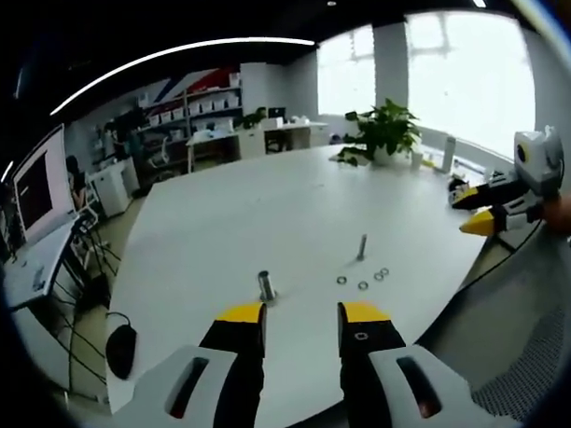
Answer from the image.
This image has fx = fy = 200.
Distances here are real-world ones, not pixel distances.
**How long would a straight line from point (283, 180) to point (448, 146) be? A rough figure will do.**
0.97 meters

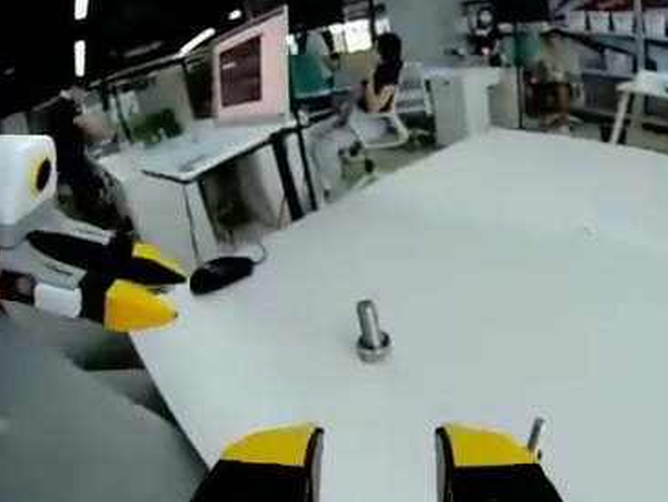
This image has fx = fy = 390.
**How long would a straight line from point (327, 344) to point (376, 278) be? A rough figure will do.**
0.14 meters

